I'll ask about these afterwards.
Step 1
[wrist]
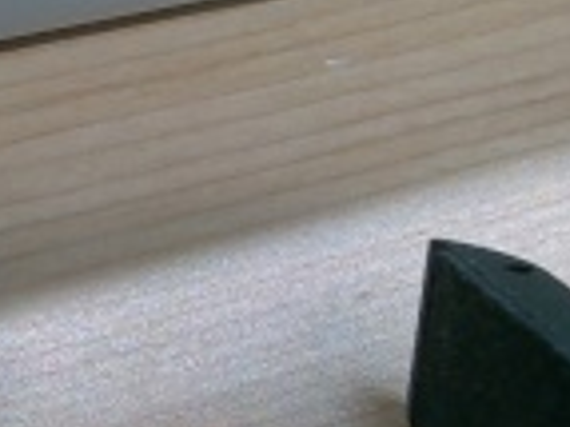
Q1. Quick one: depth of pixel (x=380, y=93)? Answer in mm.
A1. 141 millimeters

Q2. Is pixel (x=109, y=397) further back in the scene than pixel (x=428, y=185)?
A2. no

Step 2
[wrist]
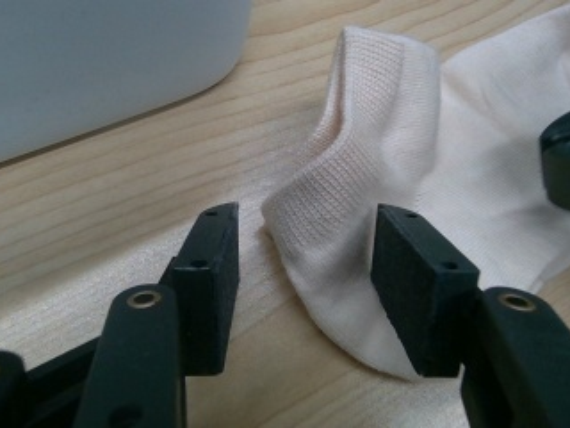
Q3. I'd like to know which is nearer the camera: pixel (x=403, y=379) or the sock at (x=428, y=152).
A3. pixel (x=403, y=379)

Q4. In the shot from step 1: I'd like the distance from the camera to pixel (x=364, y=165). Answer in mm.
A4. 132 millimeters

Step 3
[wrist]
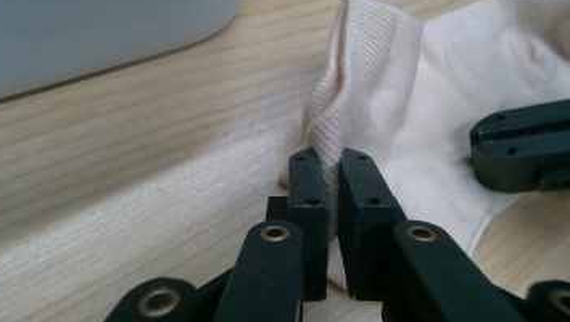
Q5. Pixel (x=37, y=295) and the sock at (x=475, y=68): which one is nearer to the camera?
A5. pixel (x=37, y=295)

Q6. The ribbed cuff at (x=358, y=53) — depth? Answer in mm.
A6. 95 millimeters

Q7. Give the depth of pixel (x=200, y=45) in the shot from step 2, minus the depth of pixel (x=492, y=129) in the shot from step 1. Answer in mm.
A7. -21 millimeters

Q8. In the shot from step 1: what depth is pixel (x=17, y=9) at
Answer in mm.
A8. 123 millimeters

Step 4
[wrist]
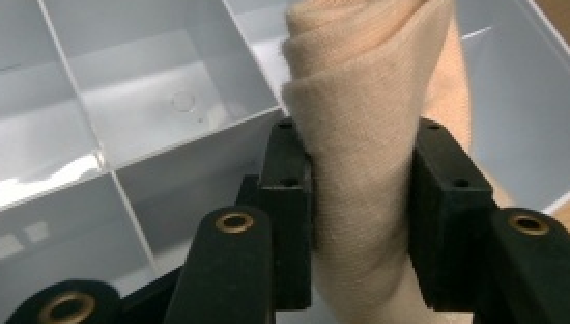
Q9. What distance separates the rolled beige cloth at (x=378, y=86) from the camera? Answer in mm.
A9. 76 millimeters

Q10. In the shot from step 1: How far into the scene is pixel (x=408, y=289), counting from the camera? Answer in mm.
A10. 122 millimeters

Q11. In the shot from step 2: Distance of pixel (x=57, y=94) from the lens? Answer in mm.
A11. 107 millimeters

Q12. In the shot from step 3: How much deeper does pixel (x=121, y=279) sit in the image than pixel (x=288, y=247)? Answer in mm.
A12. 29 millimeters

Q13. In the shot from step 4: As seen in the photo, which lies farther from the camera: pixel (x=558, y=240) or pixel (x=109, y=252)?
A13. pixel (x=109, y=252)

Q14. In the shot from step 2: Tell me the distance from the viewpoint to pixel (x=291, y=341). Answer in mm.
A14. 107 millimeters

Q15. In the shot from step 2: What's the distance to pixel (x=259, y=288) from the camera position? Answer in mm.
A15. 112 millimeters

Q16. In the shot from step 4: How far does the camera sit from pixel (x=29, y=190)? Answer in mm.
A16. 184 millimeters

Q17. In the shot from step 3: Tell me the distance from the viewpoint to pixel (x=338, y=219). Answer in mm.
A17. 92 millimeters

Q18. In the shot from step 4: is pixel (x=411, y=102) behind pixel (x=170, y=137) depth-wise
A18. no

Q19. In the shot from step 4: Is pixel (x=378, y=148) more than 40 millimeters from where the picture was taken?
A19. yes

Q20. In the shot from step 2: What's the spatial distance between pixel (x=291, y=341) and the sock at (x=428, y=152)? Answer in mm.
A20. 82 millimeters

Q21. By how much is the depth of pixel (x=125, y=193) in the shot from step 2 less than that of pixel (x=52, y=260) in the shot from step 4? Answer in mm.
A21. 63 millimeters

